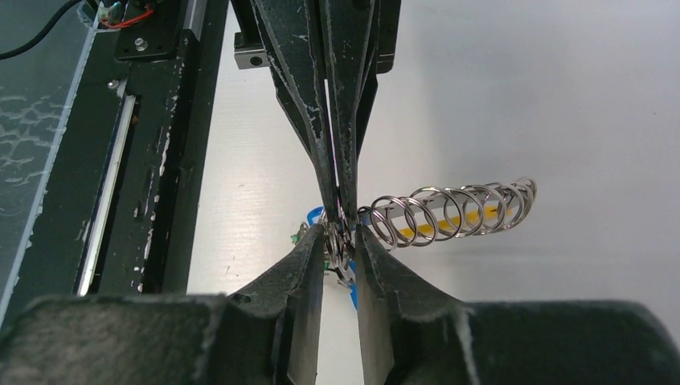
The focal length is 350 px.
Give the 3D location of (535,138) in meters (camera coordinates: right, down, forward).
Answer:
(0.173, -0.048, 0.303)

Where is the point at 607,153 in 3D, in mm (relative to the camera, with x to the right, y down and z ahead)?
(229, -34, 291)

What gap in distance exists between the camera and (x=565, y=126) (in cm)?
30.3

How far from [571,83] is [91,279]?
18.52 inches

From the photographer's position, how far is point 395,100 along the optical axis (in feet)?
1.09

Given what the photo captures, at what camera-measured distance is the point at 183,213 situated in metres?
0.33

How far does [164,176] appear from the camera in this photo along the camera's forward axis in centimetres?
33.4

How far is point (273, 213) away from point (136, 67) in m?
0.24

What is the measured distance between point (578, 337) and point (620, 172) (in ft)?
1.09

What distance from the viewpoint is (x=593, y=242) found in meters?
0.27

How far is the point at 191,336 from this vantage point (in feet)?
0.10

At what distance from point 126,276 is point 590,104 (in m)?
0.44

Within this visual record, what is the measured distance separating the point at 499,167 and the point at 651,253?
127 millimetres

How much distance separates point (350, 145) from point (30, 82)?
0.45 metres

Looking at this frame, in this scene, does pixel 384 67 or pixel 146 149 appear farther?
pixel 146 149

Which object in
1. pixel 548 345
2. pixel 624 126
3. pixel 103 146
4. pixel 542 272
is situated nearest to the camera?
pixel 548 345

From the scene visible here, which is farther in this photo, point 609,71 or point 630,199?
point 609,71

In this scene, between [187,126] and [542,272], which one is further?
[187,126]

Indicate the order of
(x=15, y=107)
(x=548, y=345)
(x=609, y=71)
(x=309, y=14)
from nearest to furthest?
1. (x=548, y=345)
2. (x=309, y=14)
3. (x=609, y=71)
4. (x=15, y=107)

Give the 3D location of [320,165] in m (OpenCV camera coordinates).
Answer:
(-0.007, -0.010, 0.131)

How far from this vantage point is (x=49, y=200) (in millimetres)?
333

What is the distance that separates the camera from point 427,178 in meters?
0.30

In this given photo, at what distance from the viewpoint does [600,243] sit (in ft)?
0.87
